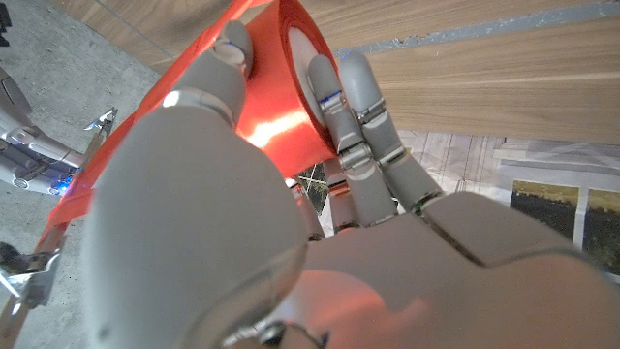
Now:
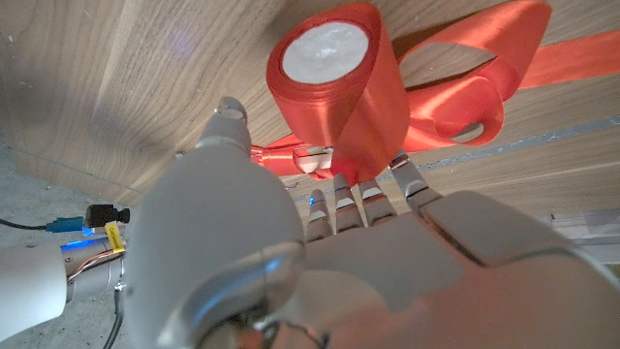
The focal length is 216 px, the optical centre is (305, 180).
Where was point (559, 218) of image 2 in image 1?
[509, 142]
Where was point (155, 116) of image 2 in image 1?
out of view
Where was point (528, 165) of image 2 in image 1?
[507, 61]
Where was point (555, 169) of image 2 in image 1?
[528, 73]
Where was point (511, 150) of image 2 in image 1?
[498, 34]
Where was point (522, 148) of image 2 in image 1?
[509, 33]
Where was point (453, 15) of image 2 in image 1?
out of view
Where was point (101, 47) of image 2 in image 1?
out of view
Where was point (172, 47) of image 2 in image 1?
out of view
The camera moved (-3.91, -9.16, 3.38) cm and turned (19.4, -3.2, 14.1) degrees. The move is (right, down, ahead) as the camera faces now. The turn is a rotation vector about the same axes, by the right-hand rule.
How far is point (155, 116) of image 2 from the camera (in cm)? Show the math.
Match in image 1: out of view, so can't triangulate
Depth by eye ≈ 30.2 cm
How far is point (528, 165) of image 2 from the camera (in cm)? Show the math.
Match in image 1: (507, 61)
Lens distortion: small, but non-square pixels can throw off triangulation
Depth by eye ≈ 29.2 cm
